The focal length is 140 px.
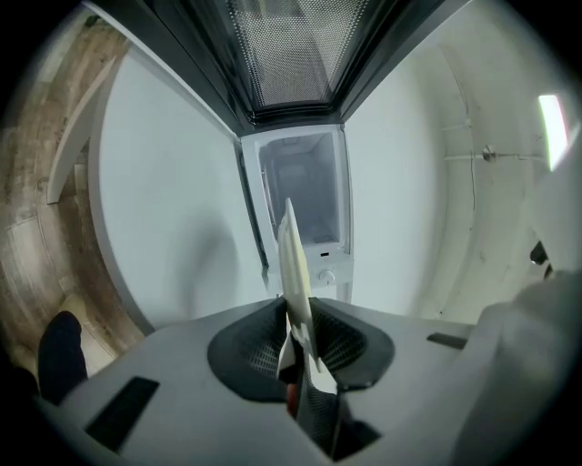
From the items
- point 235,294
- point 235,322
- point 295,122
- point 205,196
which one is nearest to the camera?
point 235,322

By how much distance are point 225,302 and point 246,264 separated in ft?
0.378

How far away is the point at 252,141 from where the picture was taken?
263 mm

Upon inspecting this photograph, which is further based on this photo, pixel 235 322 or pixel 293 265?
pixel 293 265

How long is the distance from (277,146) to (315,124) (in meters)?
0.237

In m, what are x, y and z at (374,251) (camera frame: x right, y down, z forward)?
(0.835, 0.191, 1.284)

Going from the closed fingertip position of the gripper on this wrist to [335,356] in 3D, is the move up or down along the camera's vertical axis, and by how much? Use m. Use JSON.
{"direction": "down", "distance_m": 0.030}

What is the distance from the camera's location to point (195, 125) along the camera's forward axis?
124mm

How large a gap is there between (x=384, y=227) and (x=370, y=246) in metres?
0.232

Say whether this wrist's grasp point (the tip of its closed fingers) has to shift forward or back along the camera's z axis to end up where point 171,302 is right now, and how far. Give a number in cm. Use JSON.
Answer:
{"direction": "back", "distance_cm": 2.9}

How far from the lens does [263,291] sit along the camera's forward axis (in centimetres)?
36.7

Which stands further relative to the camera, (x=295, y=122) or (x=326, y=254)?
(x=326, y=254)

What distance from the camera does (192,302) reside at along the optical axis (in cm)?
10.5

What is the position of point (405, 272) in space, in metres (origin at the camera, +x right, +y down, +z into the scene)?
(1.426, 0.504, 1.426)

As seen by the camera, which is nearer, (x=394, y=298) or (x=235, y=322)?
(x=235, y=322)

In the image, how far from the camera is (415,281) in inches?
59.70

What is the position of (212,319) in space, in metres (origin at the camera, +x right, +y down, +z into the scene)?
(-0.049, 0.052, 0.068)

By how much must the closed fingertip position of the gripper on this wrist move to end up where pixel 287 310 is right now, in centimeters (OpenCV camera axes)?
(-1.2, 1.2, -0.4)

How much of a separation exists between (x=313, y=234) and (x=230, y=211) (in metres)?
0.275

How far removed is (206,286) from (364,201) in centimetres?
126.3

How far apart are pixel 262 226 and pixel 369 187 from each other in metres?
1.115

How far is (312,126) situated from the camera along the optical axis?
253 mm

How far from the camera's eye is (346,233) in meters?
0.353

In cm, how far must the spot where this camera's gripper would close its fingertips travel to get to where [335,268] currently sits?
27.0

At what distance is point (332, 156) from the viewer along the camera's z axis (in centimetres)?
29.7

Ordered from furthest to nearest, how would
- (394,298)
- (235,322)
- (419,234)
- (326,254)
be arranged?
(394,298) → (419,234) → (326,254) → (235,322)

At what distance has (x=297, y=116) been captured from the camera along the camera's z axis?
214mm
